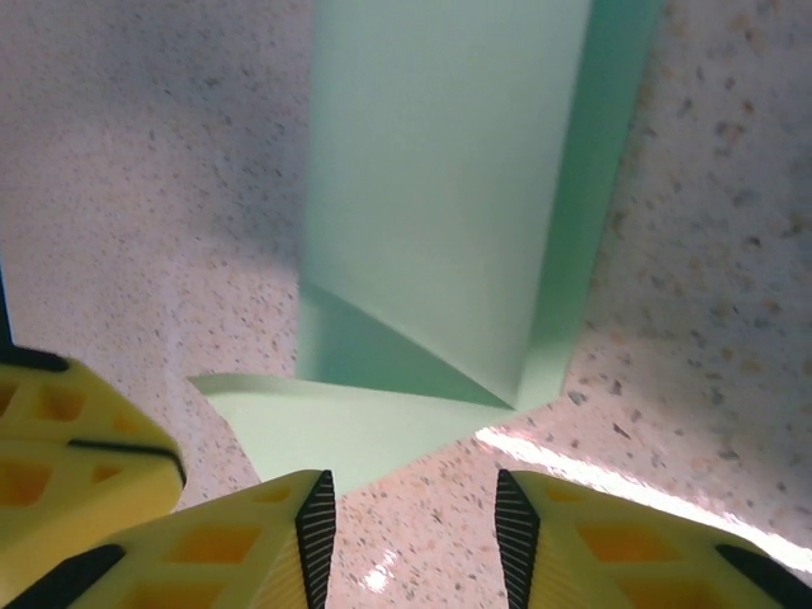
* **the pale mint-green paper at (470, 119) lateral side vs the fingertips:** right
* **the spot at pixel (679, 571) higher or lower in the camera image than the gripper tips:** lower
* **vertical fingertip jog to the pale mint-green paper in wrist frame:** up: 0.06 m
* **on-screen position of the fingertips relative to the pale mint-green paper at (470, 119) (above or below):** below
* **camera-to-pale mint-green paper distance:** 0.13 m
